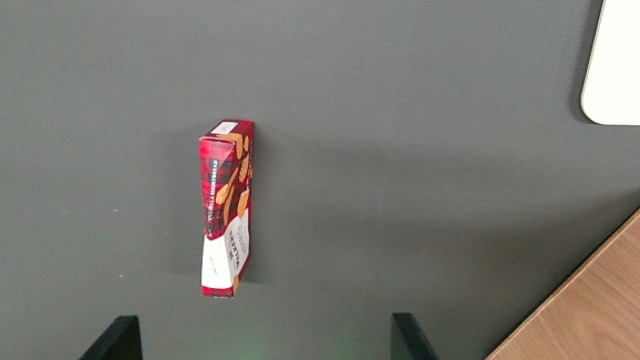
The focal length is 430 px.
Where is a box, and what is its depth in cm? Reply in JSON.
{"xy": [226, 146], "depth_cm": 48.3}
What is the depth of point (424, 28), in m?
0.517
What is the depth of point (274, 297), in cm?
66.6
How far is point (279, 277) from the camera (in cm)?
65.3
